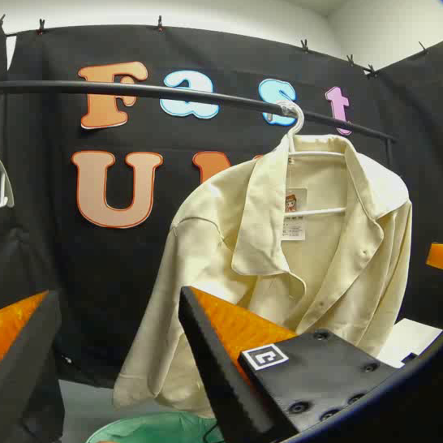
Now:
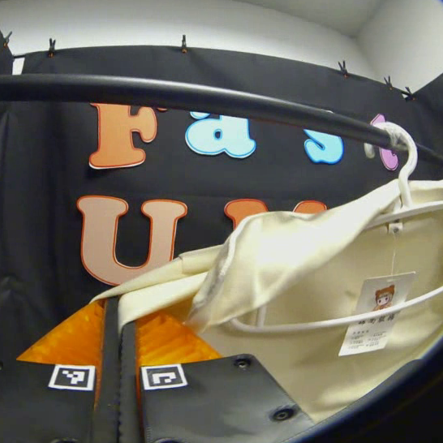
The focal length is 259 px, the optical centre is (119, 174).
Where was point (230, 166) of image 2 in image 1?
[197, 125]
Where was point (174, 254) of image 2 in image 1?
[153, 197]
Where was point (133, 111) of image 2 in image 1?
[116, 82]
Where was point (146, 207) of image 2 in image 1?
[129, 158]
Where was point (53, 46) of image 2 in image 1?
[43, 26]
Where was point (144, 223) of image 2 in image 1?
[128, 172]
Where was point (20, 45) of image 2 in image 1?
[11, 25]
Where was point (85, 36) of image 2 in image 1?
[71, 15]
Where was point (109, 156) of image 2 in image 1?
[97, 118]
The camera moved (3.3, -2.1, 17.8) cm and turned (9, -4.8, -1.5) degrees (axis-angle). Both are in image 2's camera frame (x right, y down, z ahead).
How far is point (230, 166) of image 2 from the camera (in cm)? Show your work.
Same point in image 1: (197, 125)
Lens distortion: too large to triangulate
Depth by eye: about 73.1 cm
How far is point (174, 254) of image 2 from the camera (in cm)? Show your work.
Same point in image 1: (153, 197)
Lens distortion: too large to triangulate
Depth by eye: about 68.5 cm
